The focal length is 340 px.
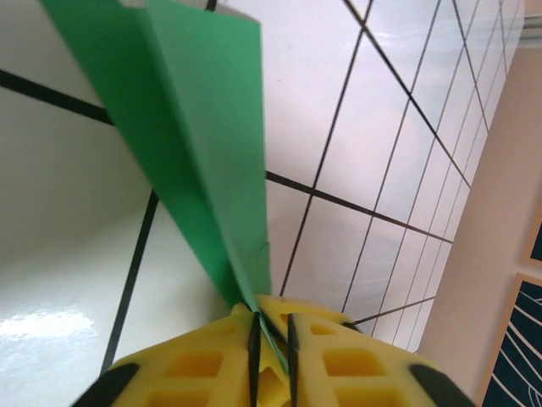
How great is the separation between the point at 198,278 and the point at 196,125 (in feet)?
0.215

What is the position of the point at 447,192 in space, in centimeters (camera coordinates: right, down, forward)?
(24.5, -1.7, 45.8)

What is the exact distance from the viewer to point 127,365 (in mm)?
64

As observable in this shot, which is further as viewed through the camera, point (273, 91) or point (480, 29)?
point (480, 29)

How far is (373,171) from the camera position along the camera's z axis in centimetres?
25.4

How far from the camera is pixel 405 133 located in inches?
11.14

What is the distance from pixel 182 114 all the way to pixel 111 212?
0.040m

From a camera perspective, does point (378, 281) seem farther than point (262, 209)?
Yes

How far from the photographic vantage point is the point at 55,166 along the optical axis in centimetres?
9.3

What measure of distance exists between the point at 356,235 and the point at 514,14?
19.04 inches

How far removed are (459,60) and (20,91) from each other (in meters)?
0.393

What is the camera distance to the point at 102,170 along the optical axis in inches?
4.04

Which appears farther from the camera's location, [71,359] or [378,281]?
[378,281]

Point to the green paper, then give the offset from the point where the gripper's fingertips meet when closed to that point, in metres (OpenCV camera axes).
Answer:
(199, 127), offset (-0.026, -0.062, 0.024)

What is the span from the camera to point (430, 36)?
271 mm

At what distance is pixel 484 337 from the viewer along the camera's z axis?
23.57 inches

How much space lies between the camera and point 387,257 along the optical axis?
0.331 meters

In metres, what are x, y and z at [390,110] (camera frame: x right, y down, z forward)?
(0.091, -0.071, 0.250)
